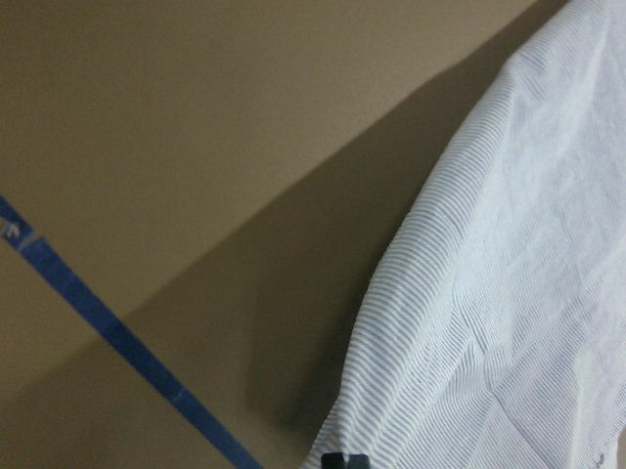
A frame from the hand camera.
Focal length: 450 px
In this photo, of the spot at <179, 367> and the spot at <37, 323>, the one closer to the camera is the spot at <37, 323>.
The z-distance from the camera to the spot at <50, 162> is one hundred sixty-eight millimetres.
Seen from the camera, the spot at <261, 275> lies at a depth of two hundred thirteen millimetres.
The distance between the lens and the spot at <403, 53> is two hundred thirty-three millimetres.
